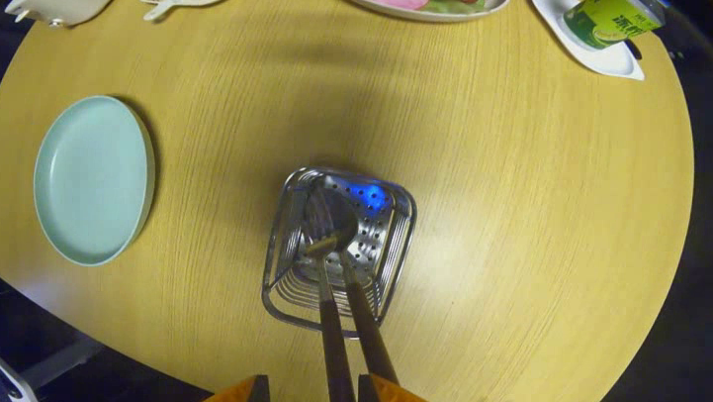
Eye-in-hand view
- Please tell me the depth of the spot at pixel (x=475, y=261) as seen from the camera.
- About 10.6 inches.
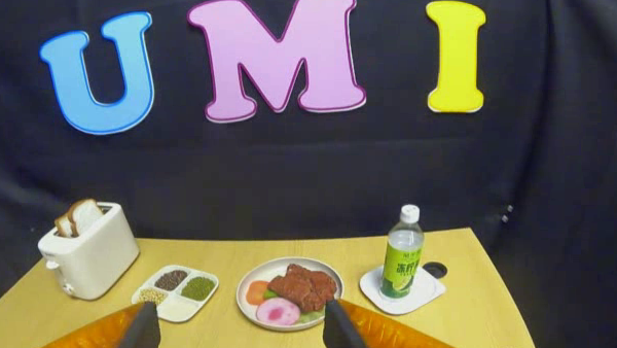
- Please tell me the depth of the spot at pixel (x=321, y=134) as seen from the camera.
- About 29.7 inches.
